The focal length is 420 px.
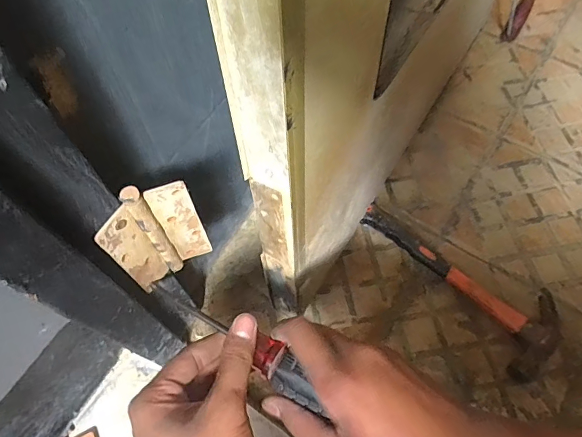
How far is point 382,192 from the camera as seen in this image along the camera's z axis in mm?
591

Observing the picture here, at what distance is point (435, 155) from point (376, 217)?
148 millimetres

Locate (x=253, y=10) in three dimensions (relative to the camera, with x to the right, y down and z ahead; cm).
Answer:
(-1.5, -8.3, 16.8)

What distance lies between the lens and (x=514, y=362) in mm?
488

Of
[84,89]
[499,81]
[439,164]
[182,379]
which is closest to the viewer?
[84,89]

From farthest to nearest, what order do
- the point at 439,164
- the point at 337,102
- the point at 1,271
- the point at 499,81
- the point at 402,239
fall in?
the point at 499,81, the point at 439,164, the point at 402,239, the point at 337,102, the point at 1,271

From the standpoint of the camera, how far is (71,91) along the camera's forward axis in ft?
0.75

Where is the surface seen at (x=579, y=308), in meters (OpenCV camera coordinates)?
(0.341, 0.107, 0.520)

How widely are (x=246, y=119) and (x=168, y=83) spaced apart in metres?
0.10

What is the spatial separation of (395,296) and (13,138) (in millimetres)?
451

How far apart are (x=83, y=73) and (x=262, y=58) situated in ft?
0.37

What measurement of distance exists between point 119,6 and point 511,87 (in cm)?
63.4

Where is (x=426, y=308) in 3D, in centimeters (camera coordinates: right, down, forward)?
(16.4, 10.9, 52.2)

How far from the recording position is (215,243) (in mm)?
513

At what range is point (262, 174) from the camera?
10.54 inches

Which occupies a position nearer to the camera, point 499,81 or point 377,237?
point 377,237

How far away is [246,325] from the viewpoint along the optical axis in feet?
1.00

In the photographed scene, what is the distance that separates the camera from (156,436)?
264 millimetres

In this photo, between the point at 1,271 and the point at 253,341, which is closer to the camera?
the point at 1,271

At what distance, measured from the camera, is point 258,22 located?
0.17m

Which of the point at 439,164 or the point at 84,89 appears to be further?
the point at 439,164

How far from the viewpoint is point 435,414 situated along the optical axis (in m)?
0.26

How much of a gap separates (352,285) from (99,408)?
321 millimetres
